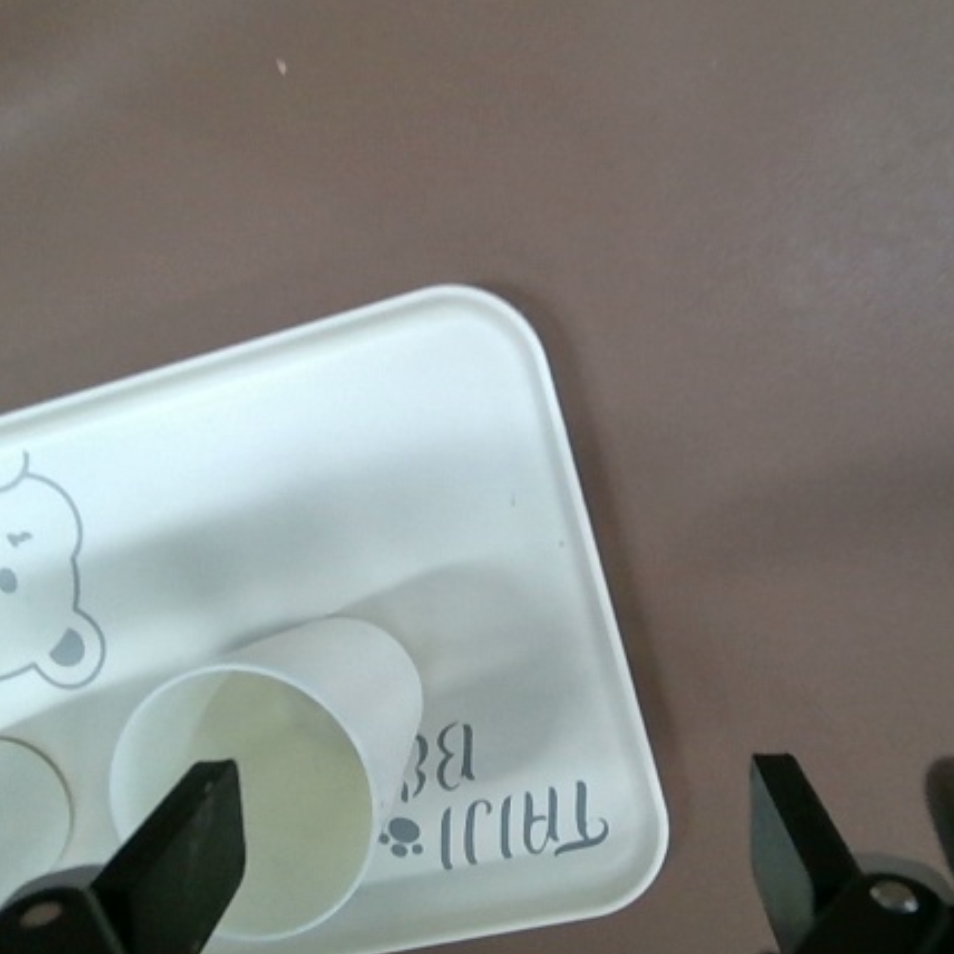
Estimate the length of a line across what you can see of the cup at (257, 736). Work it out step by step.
True size ≈ 7.5 cm
Edge pixels: (192, 671), (371, 851)
Size in pixels = sqrt((371 - 192)^2 + (851 - 671)^2) = 254 px
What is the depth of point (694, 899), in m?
0.30
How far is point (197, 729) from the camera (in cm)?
26.8
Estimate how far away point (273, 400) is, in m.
0.30
